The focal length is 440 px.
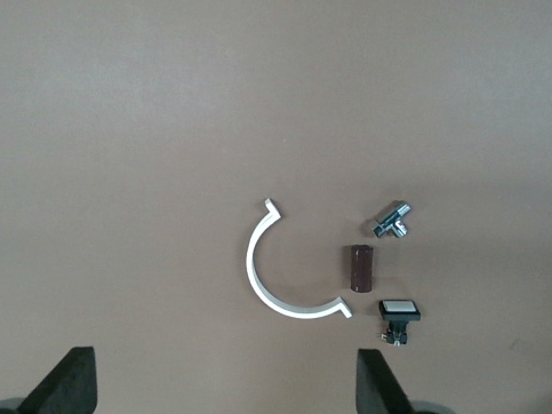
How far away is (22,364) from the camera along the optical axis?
2.194 feet

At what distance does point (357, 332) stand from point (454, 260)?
0.171 m

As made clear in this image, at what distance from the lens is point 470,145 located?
0.602 meters

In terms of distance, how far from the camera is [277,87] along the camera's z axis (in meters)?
0.590

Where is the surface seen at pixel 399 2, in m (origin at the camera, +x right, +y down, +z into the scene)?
(0.157, -0.260, 0.569)

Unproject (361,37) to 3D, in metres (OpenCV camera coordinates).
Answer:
(0.110, -0.220, 0.577)

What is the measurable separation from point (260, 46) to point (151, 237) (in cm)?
30.4

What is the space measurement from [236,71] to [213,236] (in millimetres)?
228

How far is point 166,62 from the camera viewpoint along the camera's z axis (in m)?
0.585

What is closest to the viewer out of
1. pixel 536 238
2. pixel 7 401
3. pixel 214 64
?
pixel 214 64

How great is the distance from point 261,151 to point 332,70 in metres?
0.141

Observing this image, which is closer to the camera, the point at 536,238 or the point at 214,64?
the point at 214,64

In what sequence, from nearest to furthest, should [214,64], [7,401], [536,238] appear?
[214,64], [536,238], [7,401]

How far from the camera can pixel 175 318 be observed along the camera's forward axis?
65.2 cm

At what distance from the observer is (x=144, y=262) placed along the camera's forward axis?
2.089 ft

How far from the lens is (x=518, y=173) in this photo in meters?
0.608

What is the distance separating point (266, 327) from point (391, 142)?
12.50 inches

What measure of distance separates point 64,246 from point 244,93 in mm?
343

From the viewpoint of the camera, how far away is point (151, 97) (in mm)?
594

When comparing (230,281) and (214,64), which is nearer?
(214,64)

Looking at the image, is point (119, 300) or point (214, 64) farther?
point (119, 300)

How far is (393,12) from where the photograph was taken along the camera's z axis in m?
0.571

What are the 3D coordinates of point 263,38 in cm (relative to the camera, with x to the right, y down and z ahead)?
(-1.7, -22.1, 57.8)
